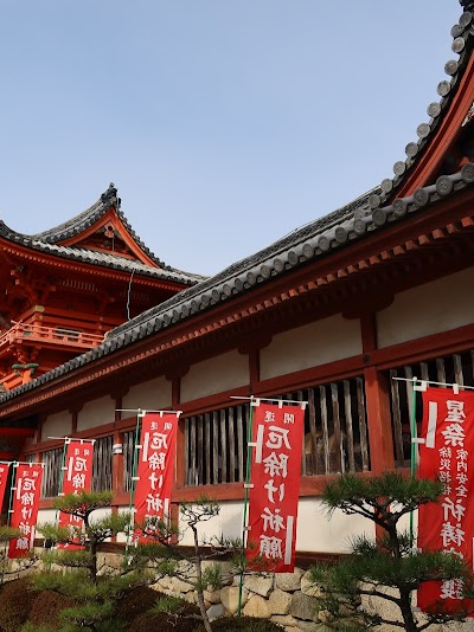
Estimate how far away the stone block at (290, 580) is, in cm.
752.0
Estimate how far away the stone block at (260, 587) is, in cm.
790.6
